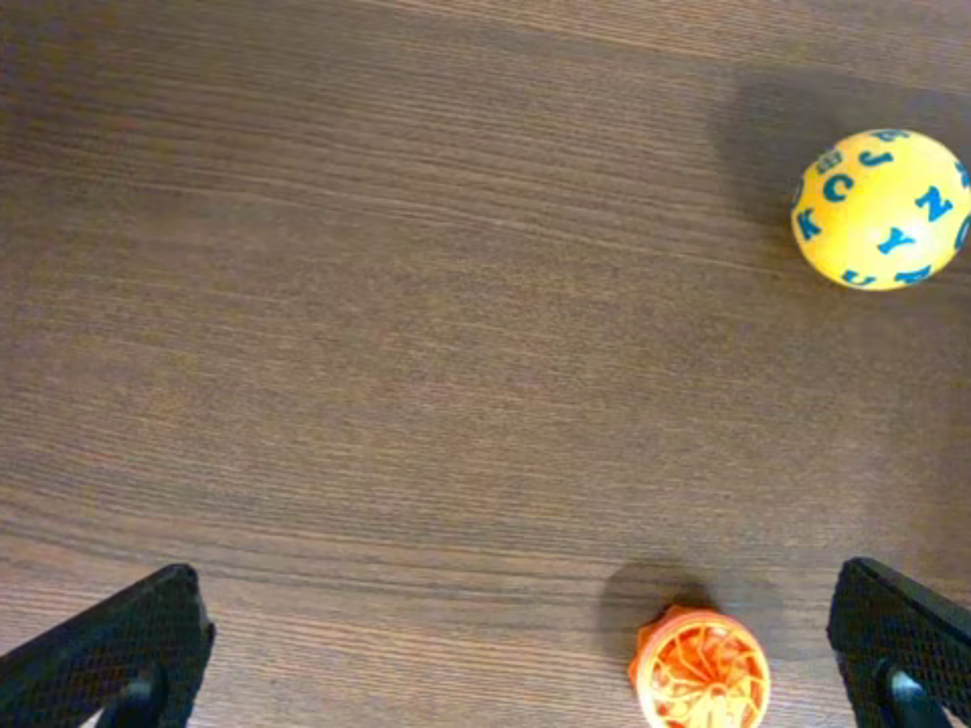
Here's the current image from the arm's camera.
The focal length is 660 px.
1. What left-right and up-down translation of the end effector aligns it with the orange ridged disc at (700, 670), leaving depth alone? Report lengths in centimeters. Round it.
right: 7, then down: 14
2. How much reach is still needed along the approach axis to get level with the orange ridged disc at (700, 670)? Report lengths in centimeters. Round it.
10
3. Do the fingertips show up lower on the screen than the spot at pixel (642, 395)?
yes
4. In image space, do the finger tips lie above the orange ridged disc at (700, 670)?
yes
